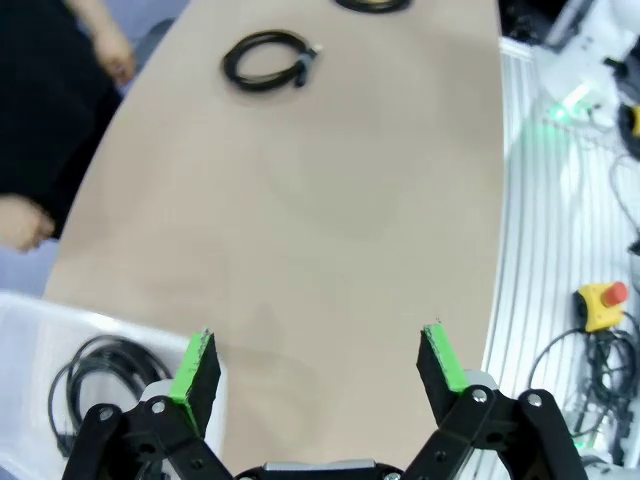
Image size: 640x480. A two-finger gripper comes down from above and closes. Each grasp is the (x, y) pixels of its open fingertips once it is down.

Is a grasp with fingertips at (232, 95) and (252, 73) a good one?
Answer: Yes

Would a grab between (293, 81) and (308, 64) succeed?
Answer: No

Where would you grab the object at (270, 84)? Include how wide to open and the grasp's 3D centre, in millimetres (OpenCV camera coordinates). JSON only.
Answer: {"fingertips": [[215, 75], [243, 68]], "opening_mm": 45, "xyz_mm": [-140, -270, 505]}

